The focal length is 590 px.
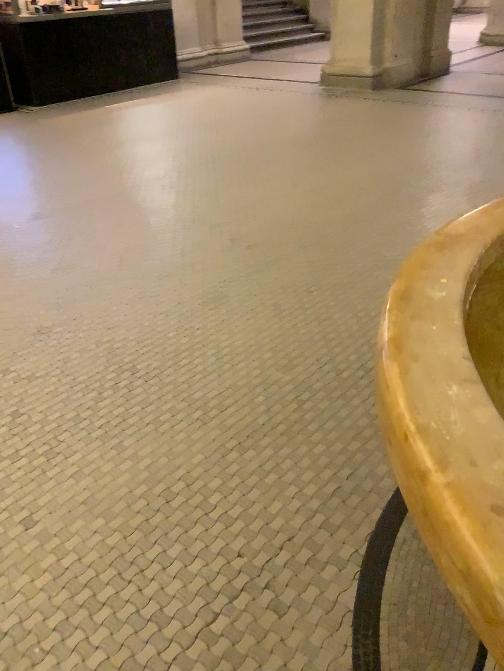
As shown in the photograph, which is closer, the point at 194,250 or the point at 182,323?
the point at 182,323

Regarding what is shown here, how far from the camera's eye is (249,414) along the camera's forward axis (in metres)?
2.03

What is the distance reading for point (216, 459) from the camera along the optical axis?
1.85 m

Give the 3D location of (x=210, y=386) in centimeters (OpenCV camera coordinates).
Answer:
(-15, 19, 217)

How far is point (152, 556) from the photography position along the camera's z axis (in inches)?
60.8

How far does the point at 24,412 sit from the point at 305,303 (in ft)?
4.23

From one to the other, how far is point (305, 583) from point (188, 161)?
13.0 feet

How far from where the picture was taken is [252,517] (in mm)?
1647

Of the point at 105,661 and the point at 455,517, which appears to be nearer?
the point at 455,517

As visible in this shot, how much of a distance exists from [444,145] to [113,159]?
9.15 ft

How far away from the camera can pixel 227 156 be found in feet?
16.1

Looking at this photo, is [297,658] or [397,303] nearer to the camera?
[397,303]

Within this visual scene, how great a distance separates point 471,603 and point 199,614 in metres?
0.97

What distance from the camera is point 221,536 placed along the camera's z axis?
1591 millimetres

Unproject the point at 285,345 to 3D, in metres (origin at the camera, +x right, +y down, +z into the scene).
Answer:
(0.14, 0.04, 2.40)

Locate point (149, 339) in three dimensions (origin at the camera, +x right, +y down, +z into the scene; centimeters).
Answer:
(-43, 2, 248)

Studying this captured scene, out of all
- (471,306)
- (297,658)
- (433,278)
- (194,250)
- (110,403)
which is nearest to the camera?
(433,278)

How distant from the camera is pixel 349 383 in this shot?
2166mm

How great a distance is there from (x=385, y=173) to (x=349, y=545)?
3407mm

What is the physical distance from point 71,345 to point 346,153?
3.24m

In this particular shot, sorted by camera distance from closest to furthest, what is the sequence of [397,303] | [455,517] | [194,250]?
[455,517] → [397,303] → [194,250]

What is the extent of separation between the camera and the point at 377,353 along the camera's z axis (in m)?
0.92

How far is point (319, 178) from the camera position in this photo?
4.31m
